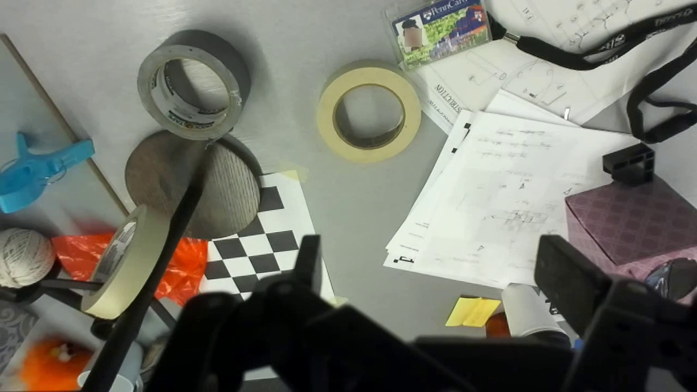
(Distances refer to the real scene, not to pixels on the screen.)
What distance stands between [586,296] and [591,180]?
483 millimetres

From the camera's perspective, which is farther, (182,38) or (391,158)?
(391,158)

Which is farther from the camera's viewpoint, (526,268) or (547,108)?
(526,268)

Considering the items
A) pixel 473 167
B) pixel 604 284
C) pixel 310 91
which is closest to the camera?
pixel 604 284

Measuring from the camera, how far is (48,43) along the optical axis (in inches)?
16.62

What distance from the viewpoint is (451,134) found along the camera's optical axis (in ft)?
1.615

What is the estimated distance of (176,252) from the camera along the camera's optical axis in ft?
1.964

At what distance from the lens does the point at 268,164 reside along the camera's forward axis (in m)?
0.517

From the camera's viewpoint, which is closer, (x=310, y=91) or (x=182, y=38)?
(x=182, y=38)

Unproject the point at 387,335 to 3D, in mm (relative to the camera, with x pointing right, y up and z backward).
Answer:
(8, -31, -90)

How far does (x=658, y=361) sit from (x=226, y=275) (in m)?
0.609

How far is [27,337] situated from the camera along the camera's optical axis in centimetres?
71.2

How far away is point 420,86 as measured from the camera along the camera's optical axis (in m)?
0.453

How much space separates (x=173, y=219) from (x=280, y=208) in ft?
0.479

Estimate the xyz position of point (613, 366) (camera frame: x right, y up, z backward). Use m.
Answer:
(0.051, -0.033, -0.078)

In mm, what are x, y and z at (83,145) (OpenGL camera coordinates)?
(-323, 63, -485)

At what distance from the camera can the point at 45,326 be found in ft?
2.334

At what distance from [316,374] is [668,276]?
1.697ft

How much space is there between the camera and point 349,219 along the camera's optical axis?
57.5cm

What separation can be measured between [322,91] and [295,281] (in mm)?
363

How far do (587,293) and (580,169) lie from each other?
46.5 cm

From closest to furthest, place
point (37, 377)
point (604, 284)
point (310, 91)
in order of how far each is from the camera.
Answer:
1. point (604, 284)
2. point (310, 91)
3. point (37, 377)

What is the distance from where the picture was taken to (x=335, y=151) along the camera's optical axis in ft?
1.576
